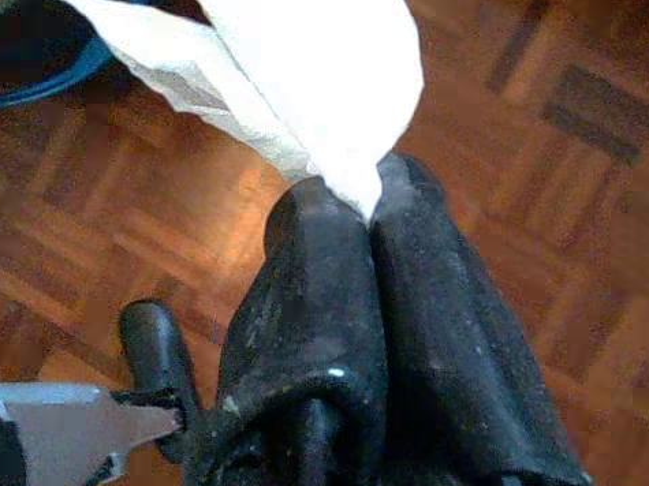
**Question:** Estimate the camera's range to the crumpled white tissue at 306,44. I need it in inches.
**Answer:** 3.2

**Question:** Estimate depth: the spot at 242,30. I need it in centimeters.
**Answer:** 8.1

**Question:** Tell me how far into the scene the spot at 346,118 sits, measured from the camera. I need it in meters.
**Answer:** 0.082

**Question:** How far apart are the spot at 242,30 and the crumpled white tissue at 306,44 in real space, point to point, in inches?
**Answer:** 0.4

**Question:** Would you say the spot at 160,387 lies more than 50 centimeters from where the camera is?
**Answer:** yep

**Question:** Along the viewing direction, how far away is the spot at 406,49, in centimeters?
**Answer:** 8.8

